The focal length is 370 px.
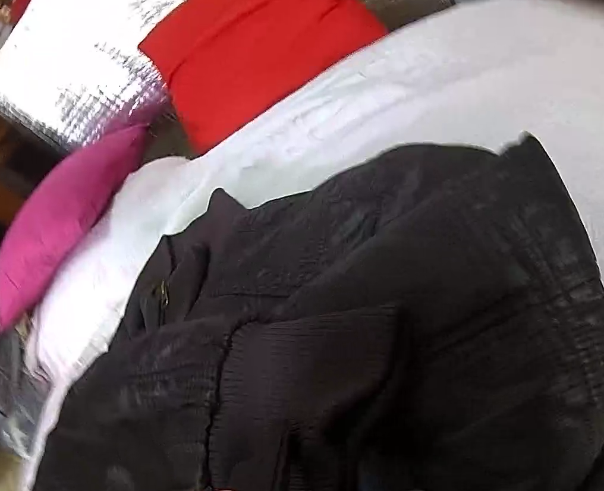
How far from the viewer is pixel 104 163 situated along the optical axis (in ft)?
1.877

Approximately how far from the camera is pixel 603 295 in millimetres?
86

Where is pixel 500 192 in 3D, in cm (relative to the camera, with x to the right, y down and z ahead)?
(7.2, -2.3, 12.2)

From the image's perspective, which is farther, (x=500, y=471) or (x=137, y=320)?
(x=137, y=320)

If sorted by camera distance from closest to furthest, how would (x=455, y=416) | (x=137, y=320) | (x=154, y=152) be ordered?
(x=455, y=416), (x=137, y=320), (x=154, y=152)

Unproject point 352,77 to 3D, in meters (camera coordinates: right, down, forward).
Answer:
(0.056, -0.203, 0.399)

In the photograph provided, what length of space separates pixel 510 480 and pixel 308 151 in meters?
0.304

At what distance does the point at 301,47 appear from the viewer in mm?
529

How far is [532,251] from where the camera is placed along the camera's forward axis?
4.11 inches

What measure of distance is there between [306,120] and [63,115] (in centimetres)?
75.6

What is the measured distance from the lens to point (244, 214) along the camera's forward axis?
11.22 inches

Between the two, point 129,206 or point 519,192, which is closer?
point 519,192

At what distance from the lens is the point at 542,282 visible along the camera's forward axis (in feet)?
0.322

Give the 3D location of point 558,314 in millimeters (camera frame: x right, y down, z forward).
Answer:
(79, 17, 91)

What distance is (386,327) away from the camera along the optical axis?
0.389 ft

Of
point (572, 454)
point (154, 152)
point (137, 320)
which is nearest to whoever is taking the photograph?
point (572, 454)

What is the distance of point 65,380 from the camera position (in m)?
0.524

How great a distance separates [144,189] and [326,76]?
1.033 feet

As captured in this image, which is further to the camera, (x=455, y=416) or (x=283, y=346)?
(x=283, y=346)

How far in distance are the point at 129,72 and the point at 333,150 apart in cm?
69.4

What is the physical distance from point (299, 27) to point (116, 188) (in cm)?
40.4

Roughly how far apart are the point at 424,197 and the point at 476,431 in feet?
0.353

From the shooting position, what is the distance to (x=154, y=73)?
2.429 feet
